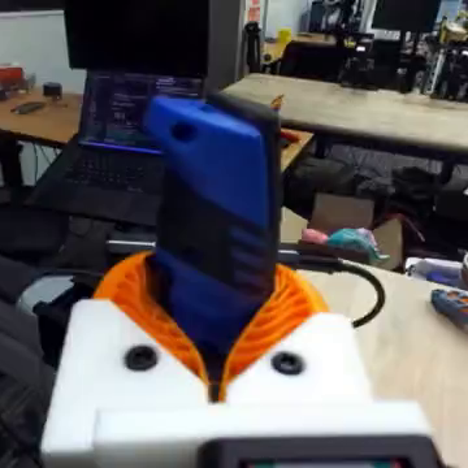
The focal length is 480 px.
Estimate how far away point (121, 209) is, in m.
1.029
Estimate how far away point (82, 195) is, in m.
1.076
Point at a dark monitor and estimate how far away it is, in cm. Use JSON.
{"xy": [138, 37], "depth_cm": 191.1}
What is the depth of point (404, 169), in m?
2.845
